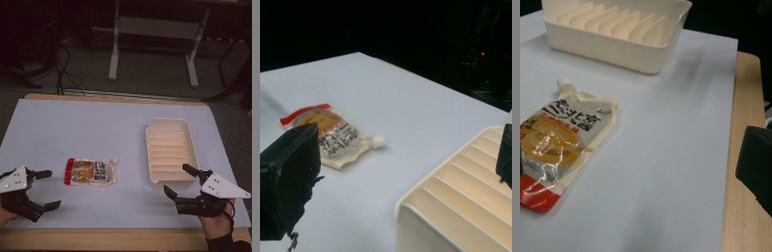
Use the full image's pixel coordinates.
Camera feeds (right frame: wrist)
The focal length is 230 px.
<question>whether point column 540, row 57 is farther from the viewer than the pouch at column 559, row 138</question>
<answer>yep</answer>
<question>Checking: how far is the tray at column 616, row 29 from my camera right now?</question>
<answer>13.9 inches</answer>
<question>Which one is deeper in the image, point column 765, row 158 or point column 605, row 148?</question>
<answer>point column 605, row 148</answer>
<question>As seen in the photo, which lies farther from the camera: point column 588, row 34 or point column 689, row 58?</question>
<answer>point column 689, row 58</answer>
